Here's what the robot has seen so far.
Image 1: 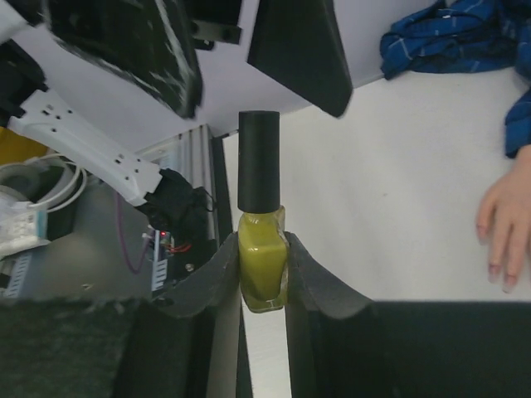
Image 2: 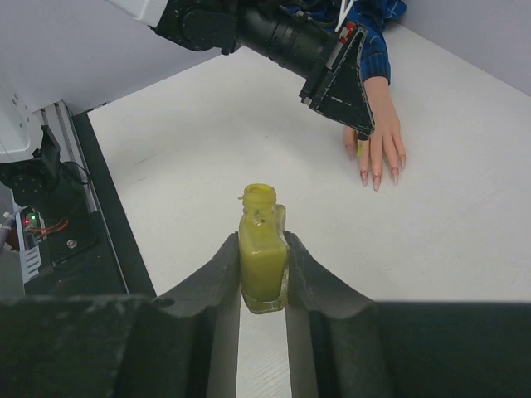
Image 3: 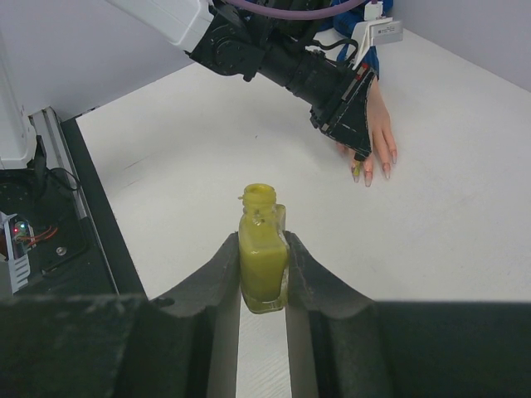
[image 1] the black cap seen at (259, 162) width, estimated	1.5cm
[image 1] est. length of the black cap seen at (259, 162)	3.6cm
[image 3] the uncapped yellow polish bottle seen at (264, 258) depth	11.2cm
